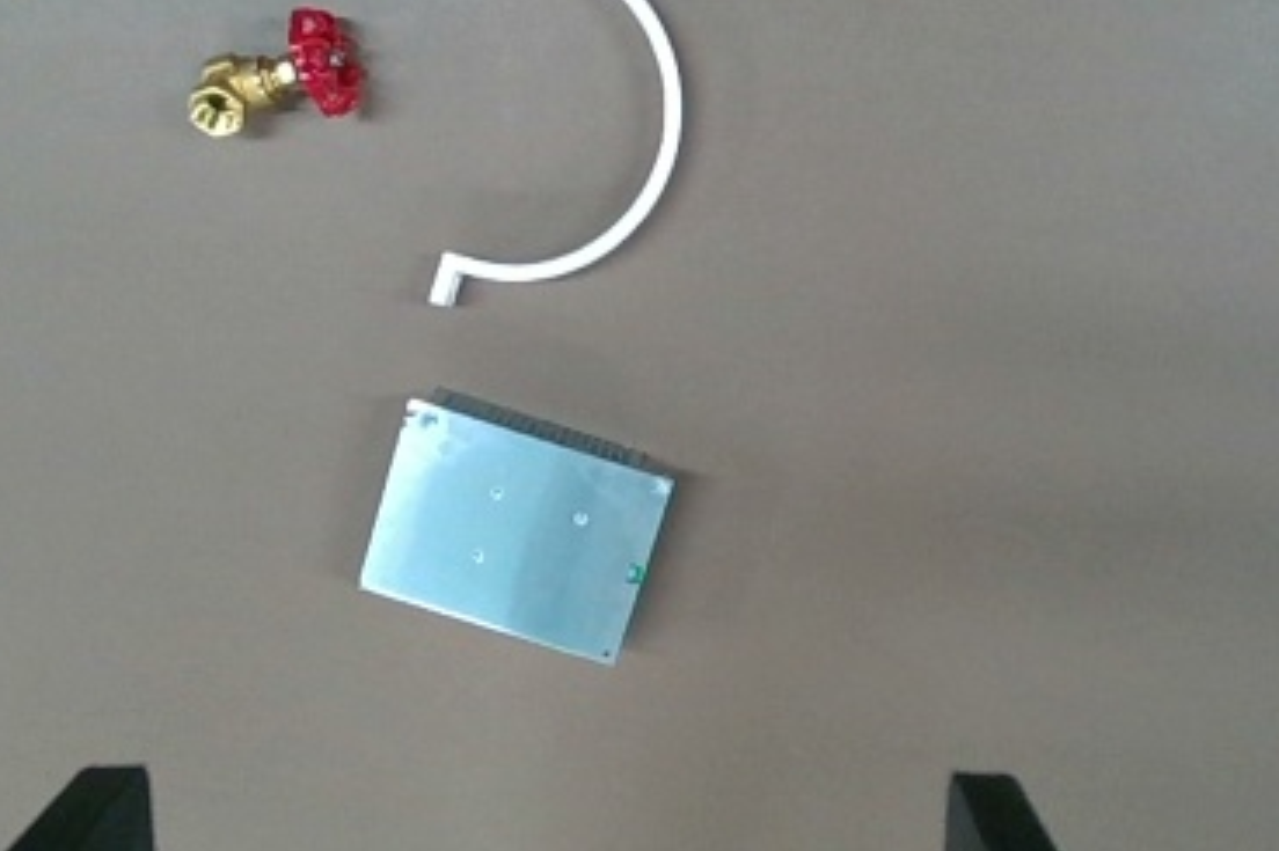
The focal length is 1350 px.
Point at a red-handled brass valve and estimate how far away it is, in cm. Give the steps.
Location: (324, 71)
Edge pixels: (201, 85), (351, 56)
Apparent span = sqrt((351 - 201)^2 + (85 - 56)^2) = 153 px
True span: about 7.3 cm
Depth = focal length * true span / apparent span = 1350 * 7.3 / 153 = 64.4 cm
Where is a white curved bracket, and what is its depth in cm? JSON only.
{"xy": [457, 269], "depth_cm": 63.8}
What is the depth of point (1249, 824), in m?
0.688
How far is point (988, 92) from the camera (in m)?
0.634
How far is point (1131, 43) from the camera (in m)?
0.627
